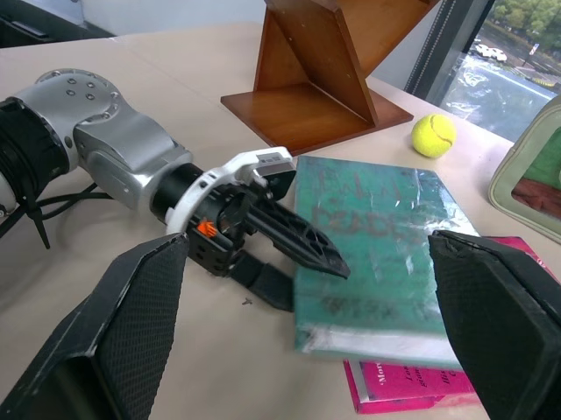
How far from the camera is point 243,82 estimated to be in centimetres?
54.1

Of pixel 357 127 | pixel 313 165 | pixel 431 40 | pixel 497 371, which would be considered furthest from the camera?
pixel 431 40

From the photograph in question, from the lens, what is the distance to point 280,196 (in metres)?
0.295

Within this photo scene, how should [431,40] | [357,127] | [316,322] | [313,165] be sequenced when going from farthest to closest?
[431,40], [357,127], [313,165], [316,322]

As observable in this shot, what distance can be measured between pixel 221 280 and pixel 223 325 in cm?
3.8

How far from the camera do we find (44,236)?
253mm

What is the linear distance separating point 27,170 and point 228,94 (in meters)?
0.342

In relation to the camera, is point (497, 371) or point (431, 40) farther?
point (431, 40)

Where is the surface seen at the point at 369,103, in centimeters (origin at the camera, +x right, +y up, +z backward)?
(12.8, 14.8, -46.9)

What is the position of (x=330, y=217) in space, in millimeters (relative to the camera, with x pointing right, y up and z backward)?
(46, -6, -297)

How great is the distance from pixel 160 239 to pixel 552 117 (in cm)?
44.6

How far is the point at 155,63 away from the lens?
54.1 cm

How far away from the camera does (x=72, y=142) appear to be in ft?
0.737

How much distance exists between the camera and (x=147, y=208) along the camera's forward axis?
24.4cm

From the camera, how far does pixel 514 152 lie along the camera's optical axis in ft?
1.300

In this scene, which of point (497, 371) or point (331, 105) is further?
point (331, 105)

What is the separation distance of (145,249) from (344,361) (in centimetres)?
20.7

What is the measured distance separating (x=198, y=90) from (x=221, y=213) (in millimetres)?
335

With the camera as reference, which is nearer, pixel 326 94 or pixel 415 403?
pixel 415 403

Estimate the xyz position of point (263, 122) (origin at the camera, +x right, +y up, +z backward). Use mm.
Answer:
(-18, 118, -455)

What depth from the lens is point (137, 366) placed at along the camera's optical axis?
0.066 metres

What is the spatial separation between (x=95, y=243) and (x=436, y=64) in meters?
0.854

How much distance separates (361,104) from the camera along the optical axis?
0.486 metres
